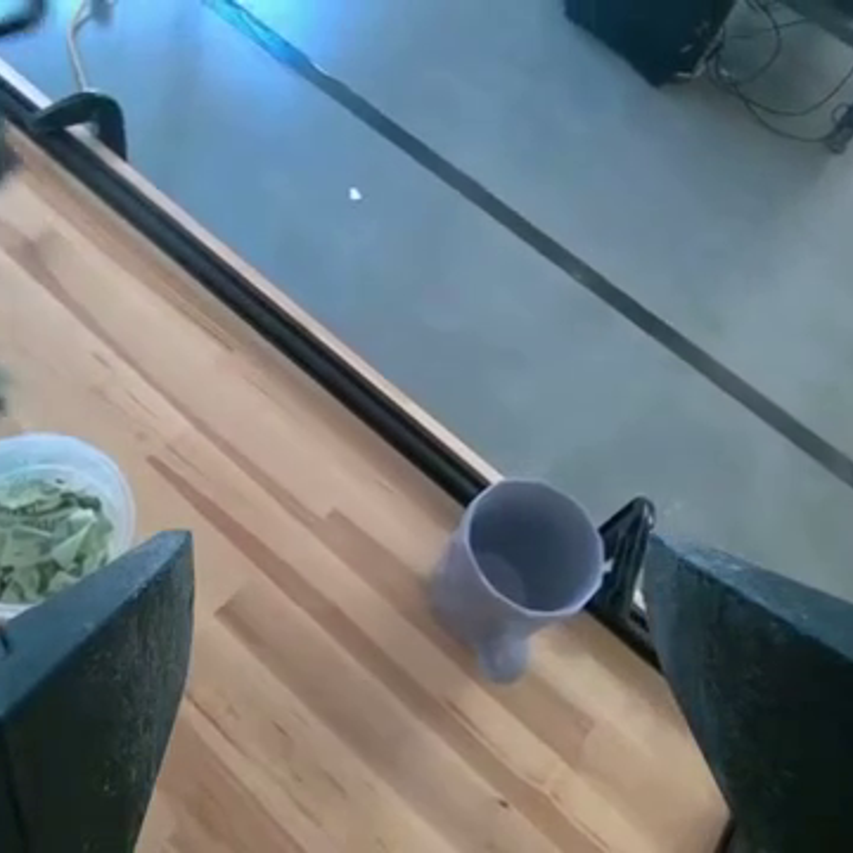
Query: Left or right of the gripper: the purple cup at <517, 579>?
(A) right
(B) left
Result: (A) right
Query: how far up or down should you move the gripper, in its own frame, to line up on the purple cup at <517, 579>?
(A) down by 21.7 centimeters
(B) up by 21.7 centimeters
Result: (A) down by 21.7 centimeters
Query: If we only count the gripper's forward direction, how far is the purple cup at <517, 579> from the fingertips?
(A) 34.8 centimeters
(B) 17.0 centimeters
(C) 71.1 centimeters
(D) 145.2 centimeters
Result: (A) 34.8 centimeters
